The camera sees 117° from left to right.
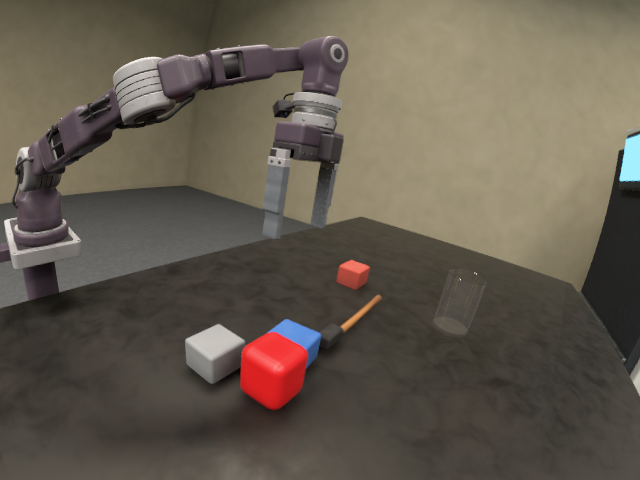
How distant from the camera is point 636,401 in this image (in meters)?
0.403

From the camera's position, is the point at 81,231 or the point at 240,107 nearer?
the point at 81,231

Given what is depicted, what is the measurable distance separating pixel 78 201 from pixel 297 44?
14.456ft

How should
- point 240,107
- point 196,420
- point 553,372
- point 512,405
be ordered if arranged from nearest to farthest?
point 196,420
point 512,405
point 553,372
point 240,107

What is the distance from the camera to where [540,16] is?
2.627 metres

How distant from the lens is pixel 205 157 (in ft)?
19.812

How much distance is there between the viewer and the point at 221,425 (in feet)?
1.147

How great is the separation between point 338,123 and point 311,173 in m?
0.885

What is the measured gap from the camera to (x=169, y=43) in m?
4.867

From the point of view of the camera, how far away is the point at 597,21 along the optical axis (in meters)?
2.196

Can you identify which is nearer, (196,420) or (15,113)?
(196,420)

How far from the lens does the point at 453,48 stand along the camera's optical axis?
3.365m

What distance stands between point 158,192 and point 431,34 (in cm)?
533.3

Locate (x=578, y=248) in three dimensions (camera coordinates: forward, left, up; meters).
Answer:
(2.984, -3.212, -0.106)

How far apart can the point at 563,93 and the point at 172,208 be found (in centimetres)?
571.1

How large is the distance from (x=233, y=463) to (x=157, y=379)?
0.181m

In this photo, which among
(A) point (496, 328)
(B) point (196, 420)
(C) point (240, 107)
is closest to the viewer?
(B) point (196, 420)

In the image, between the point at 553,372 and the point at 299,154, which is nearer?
the point at 299,154

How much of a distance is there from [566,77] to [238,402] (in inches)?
177.33

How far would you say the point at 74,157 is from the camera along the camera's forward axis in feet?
1.286

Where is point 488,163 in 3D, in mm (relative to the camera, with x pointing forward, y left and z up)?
(3460, -2102, 954)

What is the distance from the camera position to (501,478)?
0.294 metres

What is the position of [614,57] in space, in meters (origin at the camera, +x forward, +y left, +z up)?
(2.218, -3.718, 2.304)
